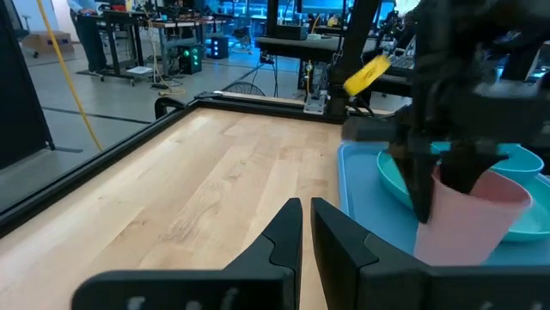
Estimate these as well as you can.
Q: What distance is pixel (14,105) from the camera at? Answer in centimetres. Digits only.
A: 191.2
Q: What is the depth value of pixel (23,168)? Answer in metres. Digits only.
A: 1.869
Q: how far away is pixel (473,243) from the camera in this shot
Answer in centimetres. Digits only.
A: 23.1
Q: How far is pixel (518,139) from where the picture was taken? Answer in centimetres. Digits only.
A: 19.1
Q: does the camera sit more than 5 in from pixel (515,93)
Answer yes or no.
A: Yes
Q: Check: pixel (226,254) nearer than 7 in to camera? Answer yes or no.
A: No
